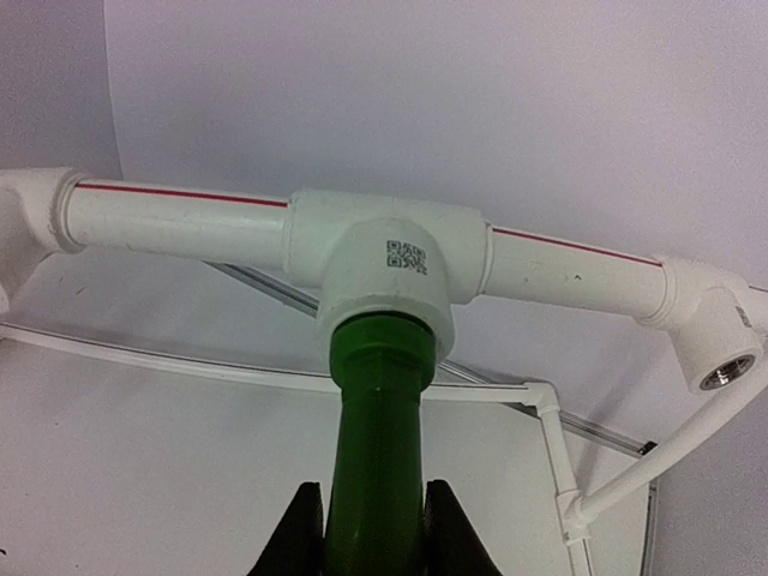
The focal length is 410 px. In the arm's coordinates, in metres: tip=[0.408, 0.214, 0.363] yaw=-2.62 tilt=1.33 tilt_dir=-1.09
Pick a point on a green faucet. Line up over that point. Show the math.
Green faucet: pixel (378, 420)
Spot straight below the gripper: (384, 495)
Offset right in the picture ≈ -0.005 m
Offset up in the picture ≈ 0.010 m
Picture right, in the arm's axes = (cos(yaw), sin(yaw)) = (cos(-2.62), sin(-2.62)) = (-0.867, -0.498)
Picture up, in the arm's axes = (-sin(yaw), cos(yaw)) = (0.498, -0.867)
Move = offset right × picture right + offset up × picture up = -0.005 × (-0.867, -0.498) + 0.010 × (0.498, -0.867) = (0.009, -0.006) m
Target = tip + move = (0.408, 0.214) + (0.009, -0.006) = (0.417, 0.208) m
Distance to move = √(0.009² + (-0.006)²) = 0.011 m
Lined up before moving (within 0.02 m)? 0.011 < 0.02, so yes
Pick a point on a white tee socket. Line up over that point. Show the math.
White tee socket: pixel (387, 258)
Spot straight below the gripper: (384, 495)
Offset right in the picture ≈ -0.003 m
Offset up in the picture ≈ 0.053 m
Picture right, in the arm's axes = (cos(yaw), sin(yaw)) = (cos(-2.62), sin(-2.62)) = (-0.867, -0.498)
Picture up, in the arm's axes = (-sin(yaw), cos(yaw)) = (0.498, -0.867)
Move = offset right × picture right + offset up × picture up = -0.003 × (-0.867, -0.498) + 0.053 × (0.498, -0.867) = (0.029, -0.044) m
Target = tip + move = (0.408, 0.214) + (0.029, -0.044) = (0.437, 0.170) m
Distance to move = √(0.029² + (-0.044)²) = 0.053 m
Lined up before moving (within 0.02 m)? 0.053 ≥ 0.02, so no
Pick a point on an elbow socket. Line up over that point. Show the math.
Elbow socket: pixel (726, 360)
Spot straight below the gripper: (384, 495)
Offset right in the picture ≈ 0.137 m
Offset up in the picture ≈ 0.036 m
Picture right, in the arm's axes = (cos(yaw), sin(yaw)) = (cos(-2.62), sin(-2.62)) = (-0.867, -0.498)
Picture up, in the arm's axes = (-sin(yaw), cos(yaw)) = (0.498, -0.867)
Move = offset right × picture right + offset up × picture up = 0.137 × (-0.867, -0.498) + 0.036 × (0.498, -0.867) = (-0.101, -0.099) m
Target = tip + move = (0.408, 0.214) + (-0.101, -0.099) = (0.307, 0.115) m
Distance to move = √((-0.101)² + (-0.099)²) = 0.141 m
Lined up before moving (within 0.02 m)? 0.141 ≥ 0.02, so no
